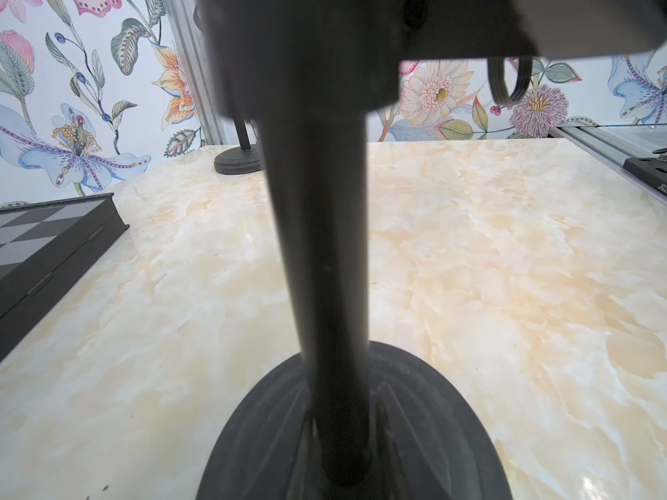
Does aligning the hand with the chessboard @ [23, 251] involve moving right? Return JSON.
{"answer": false}
How should I move, left or right, to get my gripper in line with the black stand pole @ [239, 160]? Return JSON.
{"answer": "left"}
Along the tool's pointing axis, how far past the tip is the chessboard @ [23, 251]? Measure in centimetres. Return JSON.
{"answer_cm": 12.3}
